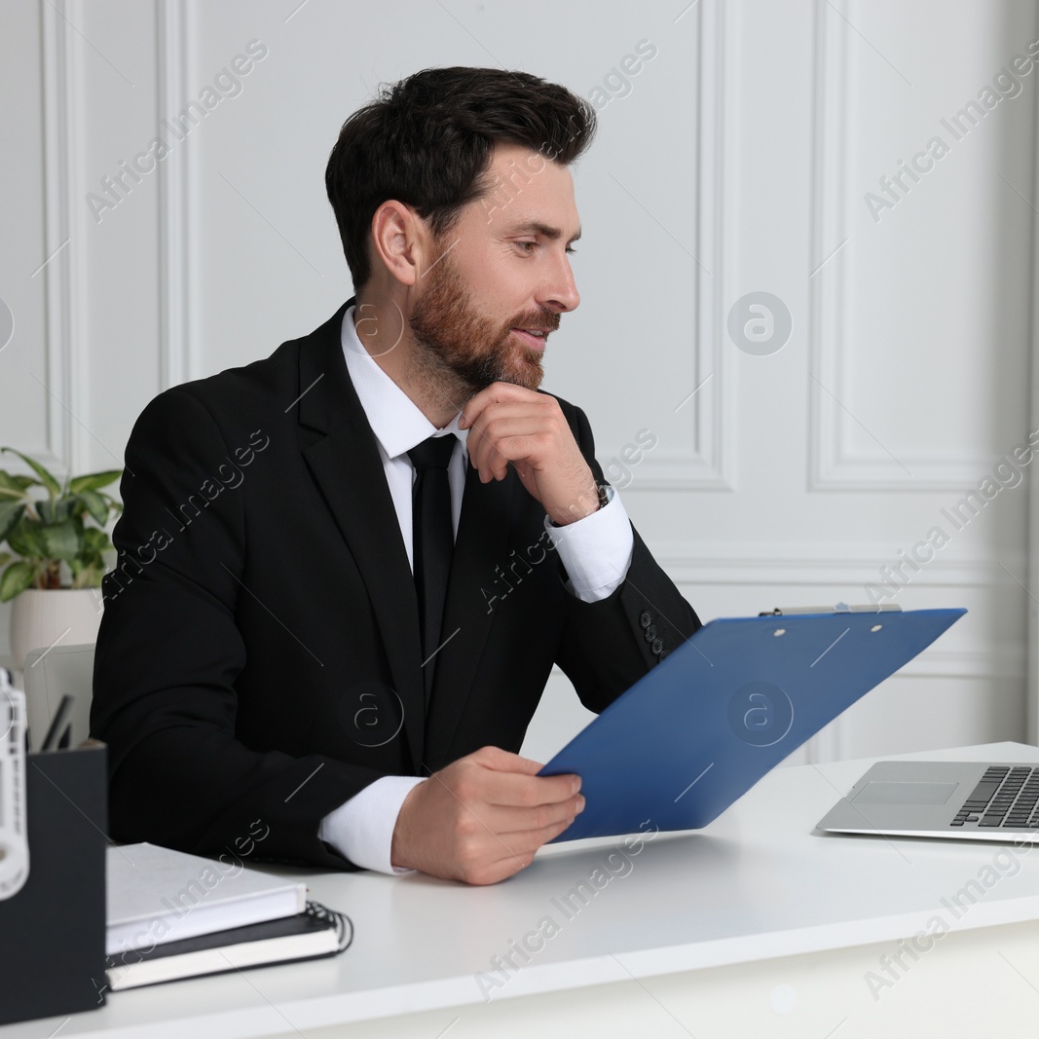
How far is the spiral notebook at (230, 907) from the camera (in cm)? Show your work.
Edge pixels: (105, 947), (350, 920)
True size parallel to the image plane: about 15.4 cm
Size in the image = sqrt((350 - 105)^2 + (947 - 920)^2) = 246 px
Focal length: about 1330 px
Distance = focal length * true size / size in the image = 1330 * 15.4 / 246 = 83.3 cm
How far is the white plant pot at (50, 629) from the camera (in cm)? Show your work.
Edge pixels: (10, 628), (99, 628)
True size parallel to the image plane: about 17.9 cm
Size in the image = 99 - 10 = 89 px
Distance = focal length * true size / size in the image = 1330 * 17.9 / 89 = 267.5 cm
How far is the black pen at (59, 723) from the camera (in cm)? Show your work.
Edge pixels: (71, 695), (46, 752)
True size parallel to the image plane: about 3.5 cm
Size in the image = sqrt((71 - 46)^2 + (752 - 695)^2) = 62 px
Distance = focal length * true size / size in the image = 1330 * 3.5 / 62 = 75.1 cm
